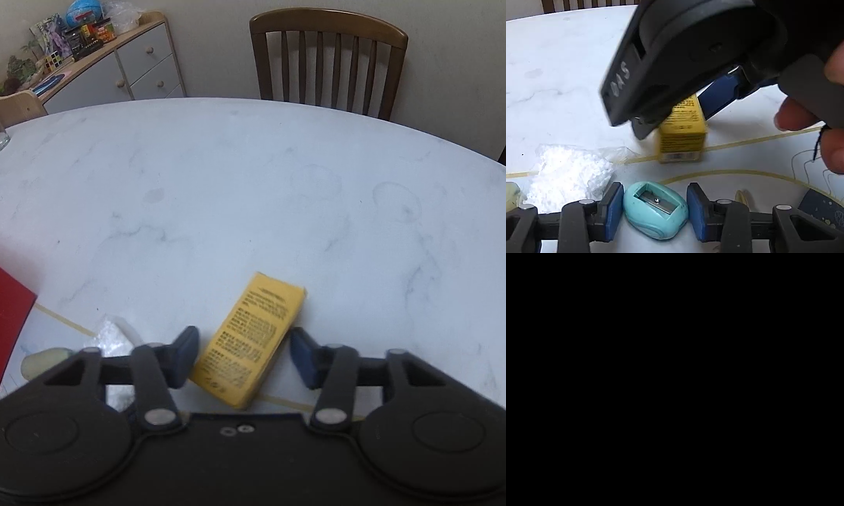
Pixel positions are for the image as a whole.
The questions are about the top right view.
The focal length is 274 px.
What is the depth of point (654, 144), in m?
0.201
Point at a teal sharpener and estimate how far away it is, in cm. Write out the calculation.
Position in the image: (656, 210)
Opposite edges: (625, 190), (682, 228)
Span in the image = √((682 - 625)² + (228 - 190)²) = 69 px
True span ≈ 3.7 cm
Depth = focal length · true span / span in the image = 274 · 3.7 / 69 = 14.7 cm
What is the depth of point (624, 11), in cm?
38.8
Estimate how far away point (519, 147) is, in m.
0.196
